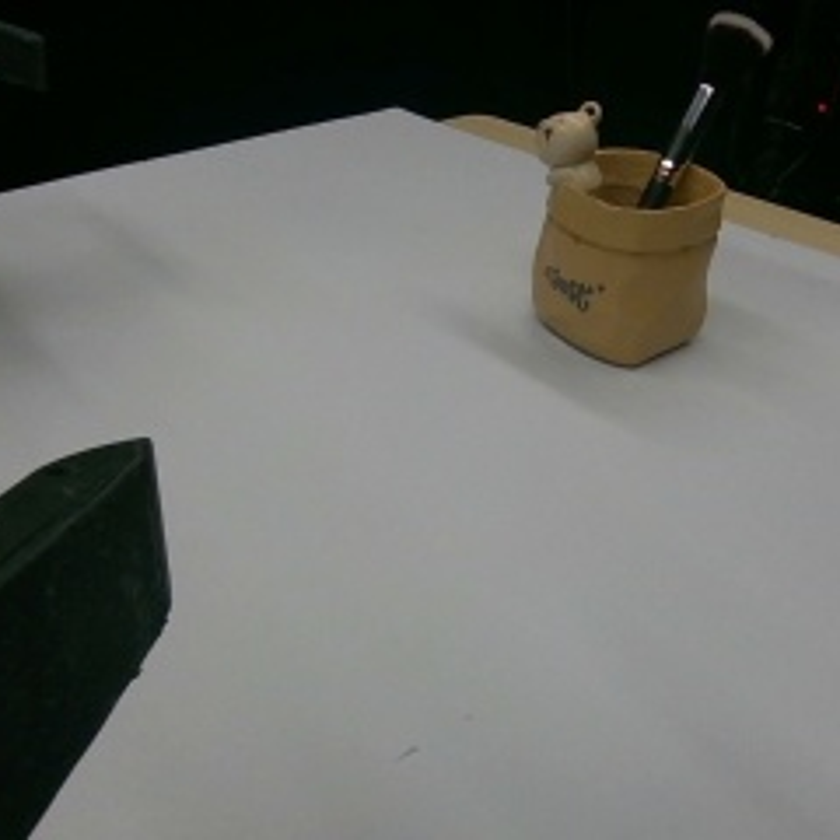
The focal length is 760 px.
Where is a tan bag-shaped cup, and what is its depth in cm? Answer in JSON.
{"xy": [621, 253], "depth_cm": 32.1}
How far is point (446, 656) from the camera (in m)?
0.227
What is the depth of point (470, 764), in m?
0.200
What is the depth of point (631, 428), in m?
0.316
